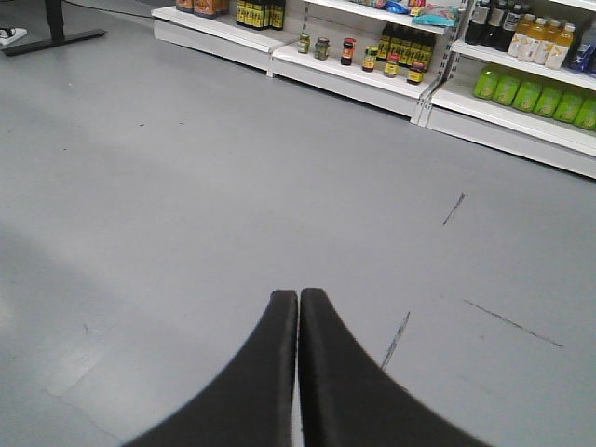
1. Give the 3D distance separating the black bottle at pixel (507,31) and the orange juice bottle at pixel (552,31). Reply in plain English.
Estimated: 21.5 centimetres.
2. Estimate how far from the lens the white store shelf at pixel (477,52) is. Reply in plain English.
Close to 227.7 centimetres.
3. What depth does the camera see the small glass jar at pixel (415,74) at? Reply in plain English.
251.5 centimetres or so.
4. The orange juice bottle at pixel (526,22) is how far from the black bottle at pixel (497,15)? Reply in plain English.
Around 14.3 centimetres, point to point.
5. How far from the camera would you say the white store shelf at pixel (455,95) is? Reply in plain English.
The white store shelf at pixel (455,95) sits about 248.6 centimetres away.
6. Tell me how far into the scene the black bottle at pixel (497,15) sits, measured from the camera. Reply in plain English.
Depth: 224.4 centimetres.
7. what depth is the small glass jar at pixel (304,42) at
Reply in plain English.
Close to 274.1 centimetres.
